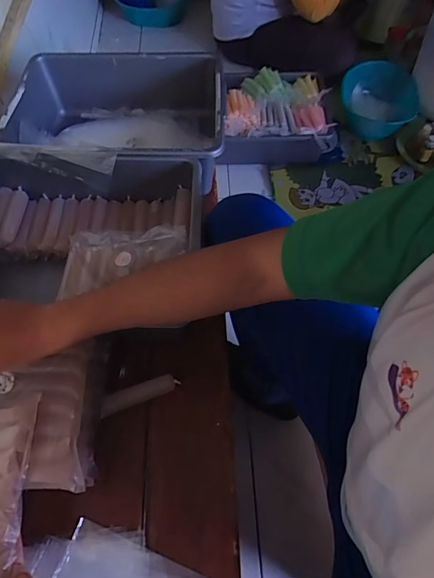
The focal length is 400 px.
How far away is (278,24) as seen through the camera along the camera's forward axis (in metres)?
1.404

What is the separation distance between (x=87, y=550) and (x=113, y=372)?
8.73 inches

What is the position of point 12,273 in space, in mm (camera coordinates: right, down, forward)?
(-352, -27, 690)

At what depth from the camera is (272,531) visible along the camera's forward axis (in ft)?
2.484

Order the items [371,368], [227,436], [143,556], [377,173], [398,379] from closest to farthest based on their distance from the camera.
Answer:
[398,379], [371,368], [143,556], [227,436], [377,173]

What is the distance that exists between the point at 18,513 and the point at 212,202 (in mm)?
564

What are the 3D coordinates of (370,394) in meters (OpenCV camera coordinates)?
(0.142, 0.098, 0.371)

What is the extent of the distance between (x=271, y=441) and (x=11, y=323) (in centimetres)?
59.8

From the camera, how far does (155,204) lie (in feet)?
2.277

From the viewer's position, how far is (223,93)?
0.728 metres

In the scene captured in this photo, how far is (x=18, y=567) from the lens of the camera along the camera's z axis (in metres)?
0.417

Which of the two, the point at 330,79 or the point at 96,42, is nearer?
the point at 330,79

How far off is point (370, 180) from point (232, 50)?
2.436ft

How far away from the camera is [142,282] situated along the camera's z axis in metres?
0.432

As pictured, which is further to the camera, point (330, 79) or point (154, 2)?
point (154, 2)

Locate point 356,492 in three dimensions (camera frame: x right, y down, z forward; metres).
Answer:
(0.138, 0.202, 0.398)

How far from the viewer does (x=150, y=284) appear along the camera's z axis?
0.430 metres

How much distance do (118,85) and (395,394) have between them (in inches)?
32.48

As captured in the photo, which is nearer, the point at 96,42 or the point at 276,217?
the point at 276,217

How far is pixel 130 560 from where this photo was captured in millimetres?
480

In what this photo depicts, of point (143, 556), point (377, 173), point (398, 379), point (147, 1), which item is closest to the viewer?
point (398, 379)

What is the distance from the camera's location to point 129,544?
487 mm

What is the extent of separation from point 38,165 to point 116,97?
12.73 inches
